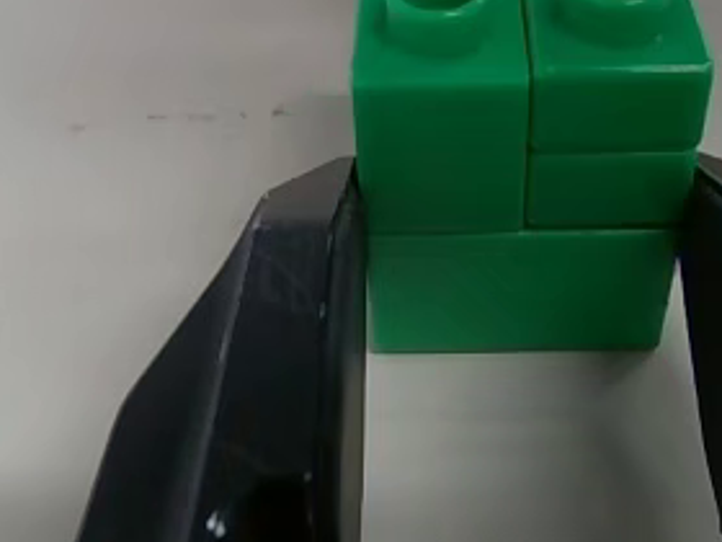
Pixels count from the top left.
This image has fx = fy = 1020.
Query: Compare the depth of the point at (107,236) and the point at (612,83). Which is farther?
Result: point at (107,236)
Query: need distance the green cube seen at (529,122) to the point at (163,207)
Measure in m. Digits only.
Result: 0.049
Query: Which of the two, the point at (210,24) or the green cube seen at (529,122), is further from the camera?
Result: point at (210,24)
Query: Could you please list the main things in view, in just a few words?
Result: Green toy bricks, black gripper fingers, pale surface
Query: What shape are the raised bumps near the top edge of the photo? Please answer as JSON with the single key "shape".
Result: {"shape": "round"}
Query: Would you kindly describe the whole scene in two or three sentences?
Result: Several green toy bricks are fitted together in a stack between two black gripper fingers. Behind them is a plain, pale grey surface with a few small dark marks toward the upper left.
